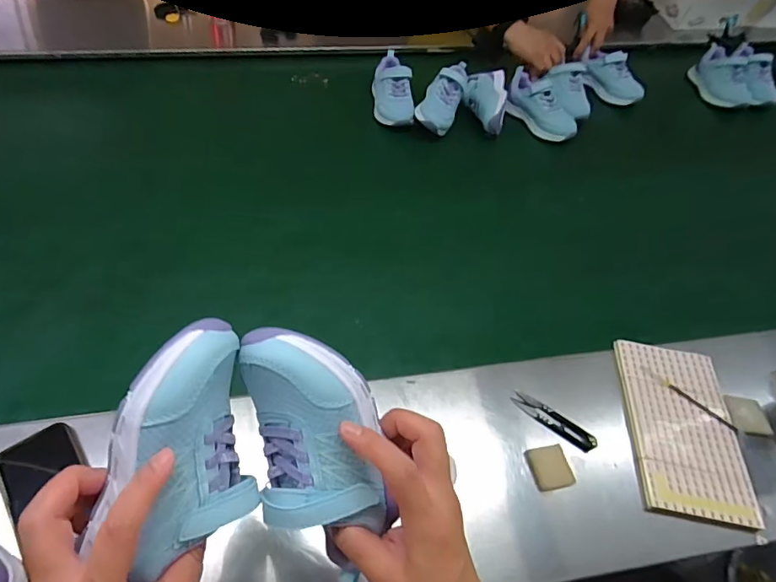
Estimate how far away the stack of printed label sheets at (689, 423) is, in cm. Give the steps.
Edge pixels: (616, 341), (762, 529)
Real span parallel to the image plane ≈ 28.7 cm
Apparent span = √((762 - 616)² + (529 - 341)²) = 238 px
Focal length ≈ 480 px
Depth = focal length × real span / apparent span = 480 × 28.7 / 238 = 57.9 cm
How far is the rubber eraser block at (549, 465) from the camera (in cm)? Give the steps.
Edge pixels: (540, 447), (557, 489)
Real span parallel to the image plane ≈ 5.2 cm
Apparent span = √((557 - 540)² + (489 - 447)²) = 45 px
Depth = focal length × real span / apparent span = 480 × 5.2 / 45 = 55.5 cm
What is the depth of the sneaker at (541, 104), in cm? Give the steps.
Edge pixels: (511, 80), (575, 135)
Real span parallel to the image plane ≈ 16.6 cm
Apparent span = √((575 - 511)² + (135 - 80)²) = 84 px
Depth = focal length × real span / apparent span = 480 × 16.6 / 84 = 94.9 cm
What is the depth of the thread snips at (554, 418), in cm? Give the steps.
Edge pixels: (514, 394), (595, 447)
Real span parallel to the image plane ≈ 11.7 cm
Apparent span = √((595 - 514)² + (447 - 394)²) = 97 px
Depth = focal length × real span / apparent span = 480 × 11.7 / 97 = 57.9 cm
